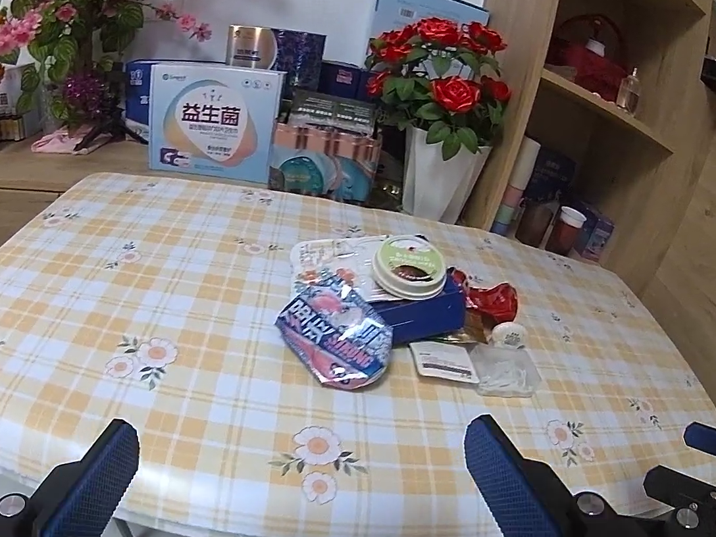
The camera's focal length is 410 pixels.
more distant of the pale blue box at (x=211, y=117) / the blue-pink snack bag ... pale blue box
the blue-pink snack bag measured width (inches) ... 3.4
